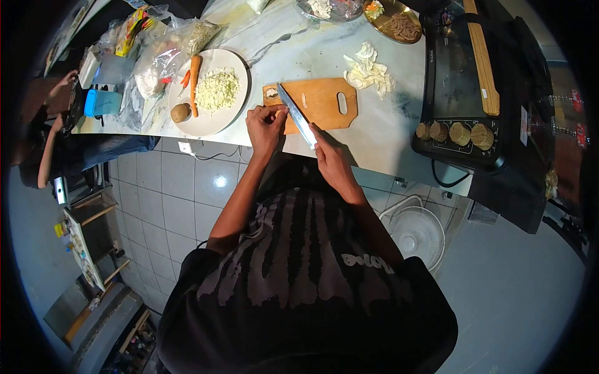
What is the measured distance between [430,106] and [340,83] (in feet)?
0.80

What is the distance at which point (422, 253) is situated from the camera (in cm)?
104.2

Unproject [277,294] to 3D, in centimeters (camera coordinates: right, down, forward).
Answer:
(-2.7, 10.9, 18.5)

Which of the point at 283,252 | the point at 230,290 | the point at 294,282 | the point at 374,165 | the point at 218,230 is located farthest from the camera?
the point at 374,165

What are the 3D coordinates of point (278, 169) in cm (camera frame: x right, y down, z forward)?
(-8.2, -8.2, 66.1)

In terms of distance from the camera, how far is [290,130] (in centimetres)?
46.0

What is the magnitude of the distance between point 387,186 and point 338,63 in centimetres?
120.5

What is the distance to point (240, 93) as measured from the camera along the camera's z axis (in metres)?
0.43

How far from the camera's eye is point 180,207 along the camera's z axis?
1561mm

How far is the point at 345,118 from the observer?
1.474 feet

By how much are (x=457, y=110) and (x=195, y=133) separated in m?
0.79

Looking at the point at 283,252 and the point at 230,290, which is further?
the point at 283,252

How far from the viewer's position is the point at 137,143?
1.15 meters

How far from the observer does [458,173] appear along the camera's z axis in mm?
484

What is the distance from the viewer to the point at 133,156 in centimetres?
136.9

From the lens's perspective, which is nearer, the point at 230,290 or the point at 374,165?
the point at 230,290

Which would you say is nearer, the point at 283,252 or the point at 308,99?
the point at 283,252

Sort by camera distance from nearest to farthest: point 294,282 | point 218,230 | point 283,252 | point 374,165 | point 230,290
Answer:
1. point 230,290
2. point 294,282
3. point 283,252
4. point 218,230
5. point 374,165

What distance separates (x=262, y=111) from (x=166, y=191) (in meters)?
1.66

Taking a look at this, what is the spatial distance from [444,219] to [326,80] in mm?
1893

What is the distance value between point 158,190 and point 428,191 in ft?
8.31

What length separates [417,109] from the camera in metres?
0.43

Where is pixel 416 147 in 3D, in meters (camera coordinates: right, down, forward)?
(0.310, -0.123, 0.446)
